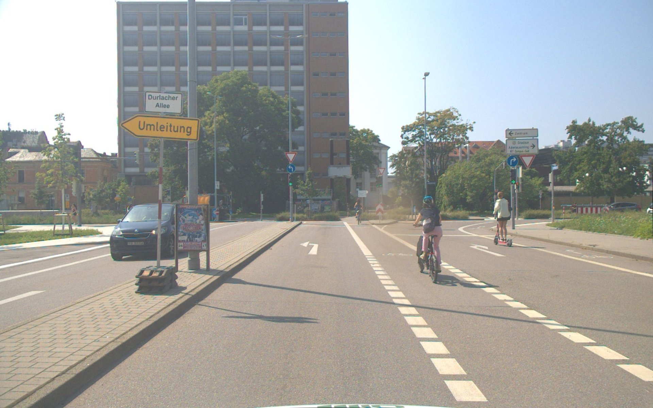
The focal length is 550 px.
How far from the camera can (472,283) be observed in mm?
10704

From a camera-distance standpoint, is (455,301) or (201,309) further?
(455,301)

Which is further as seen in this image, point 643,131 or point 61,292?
point 643,131

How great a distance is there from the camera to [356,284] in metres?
10.3

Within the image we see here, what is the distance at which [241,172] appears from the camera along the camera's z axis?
76.4 m

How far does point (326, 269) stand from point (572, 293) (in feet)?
16.6

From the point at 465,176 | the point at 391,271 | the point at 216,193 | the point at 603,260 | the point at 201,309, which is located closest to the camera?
the point at 201,309

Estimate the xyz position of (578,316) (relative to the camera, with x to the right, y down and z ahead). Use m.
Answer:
(3.42, 1.53, 7.61)

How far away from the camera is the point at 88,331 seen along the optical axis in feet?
19.1

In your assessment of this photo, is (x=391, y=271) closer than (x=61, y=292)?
No

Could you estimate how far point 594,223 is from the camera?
25.9 metres

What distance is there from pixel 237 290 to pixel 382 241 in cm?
1192

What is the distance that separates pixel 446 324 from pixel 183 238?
5.86m

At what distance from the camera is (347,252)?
16528 mm

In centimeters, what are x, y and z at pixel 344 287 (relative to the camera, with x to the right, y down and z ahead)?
(22, 148, 985)

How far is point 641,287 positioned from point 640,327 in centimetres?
382

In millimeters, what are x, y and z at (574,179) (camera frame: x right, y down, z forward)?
(31844, -2686, 72120)

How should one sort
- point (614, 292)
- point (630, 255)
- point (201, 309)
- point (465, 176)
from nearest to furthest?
point (201, 309)
point (614, 292)
point (630, 255)
point (465, 176)

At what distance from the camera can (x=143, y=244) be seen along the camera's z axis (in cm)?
1498

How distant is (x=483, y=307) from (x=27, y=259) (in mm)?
13207

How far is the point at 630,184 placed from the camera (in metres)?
64.7

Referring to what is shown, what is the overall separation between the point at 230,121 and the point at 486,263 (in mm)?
64170

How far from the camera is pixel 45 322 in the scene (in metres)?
6.21
